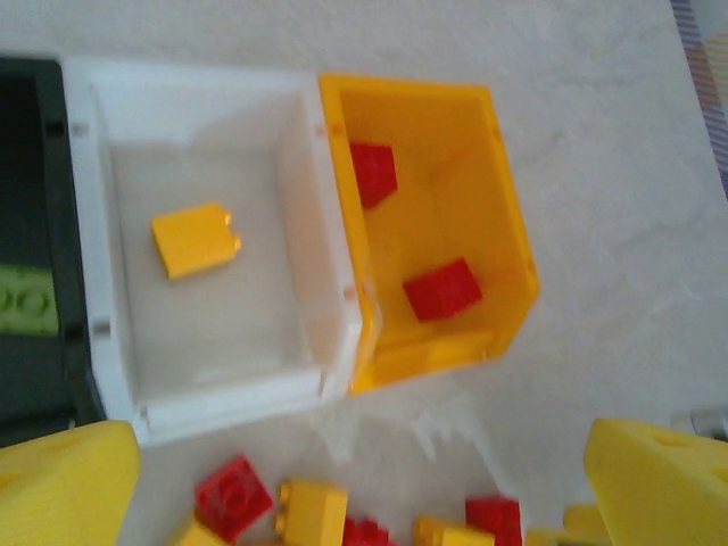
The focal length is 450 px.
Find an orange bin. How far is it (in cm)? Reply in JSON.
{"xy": [506, 228], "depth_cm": 28.2}
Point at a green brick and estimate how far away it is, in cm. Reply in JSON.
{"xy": [25, 298], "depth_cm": 23.2}
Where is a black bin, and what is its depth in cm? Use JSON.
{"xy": [29, 137], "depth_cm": 23.6}
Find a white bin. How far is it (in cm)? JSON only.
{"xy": [217, 393], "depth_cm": 22.7}
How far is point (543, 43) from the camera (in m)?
0.443
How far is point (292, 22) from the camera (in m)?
0.338
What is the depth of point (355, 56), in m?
0.353
